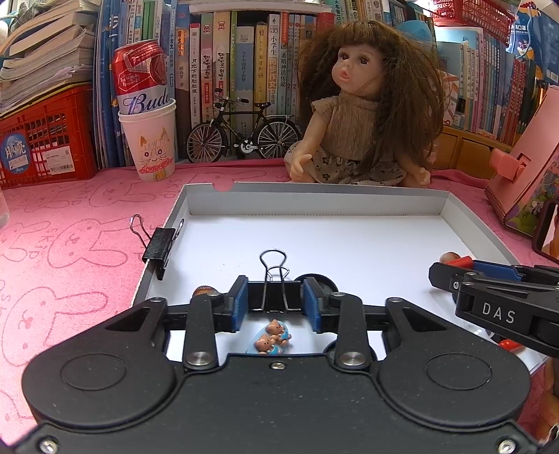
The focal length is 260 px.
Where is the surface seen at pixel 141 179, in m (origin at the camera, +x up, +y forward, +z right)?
(0.055, 0.316, -0.184)

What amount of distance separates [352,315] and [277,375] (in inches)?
1.57

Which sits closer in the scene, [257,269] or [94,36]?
[257,269]

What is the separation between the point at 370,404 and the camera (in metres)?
0.043

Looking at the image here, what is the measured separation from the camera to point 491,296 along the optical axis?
0.095 meters

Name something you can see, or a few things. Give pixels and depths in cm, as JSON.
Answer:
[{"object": "toy bike", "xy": [241, 132], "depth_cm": 36.8}, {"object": "pink cloth", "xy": [70, 244], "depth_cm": 19.6}, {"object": "white box", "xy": [349, 199], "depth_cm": 25.4}, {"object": "doll", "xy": [363, 104], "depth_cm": 27.4}, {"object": "red can", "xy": [142, 77], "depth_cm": 23.2}, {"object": "little bear charm", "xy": [271, 338], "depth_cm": 13.1}]

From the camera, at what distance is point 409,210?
26.8cm

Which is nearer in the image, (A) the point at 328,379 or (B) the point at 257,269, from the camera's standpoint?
(A) the point at 328,379

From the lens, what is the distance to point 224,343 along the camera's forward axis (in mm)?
138

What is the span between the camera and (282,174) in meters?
0.346

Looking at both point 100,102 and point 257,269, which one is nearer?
point 257,269

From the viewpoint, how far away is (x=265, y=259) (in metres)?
0.203

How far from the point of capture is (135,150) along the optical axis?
0.930ft

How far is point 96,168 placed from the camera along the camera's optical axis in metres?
0.335

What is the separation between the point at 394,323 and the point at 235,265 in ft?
0.452

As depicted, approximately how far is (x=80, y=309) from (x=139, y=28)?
0.356 metres

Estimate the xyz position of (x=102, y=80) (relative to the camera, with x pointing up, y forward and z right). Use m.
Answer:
(0.203, 0.272, -0.254)

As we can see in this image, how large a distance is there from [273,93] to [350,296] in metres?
0.345
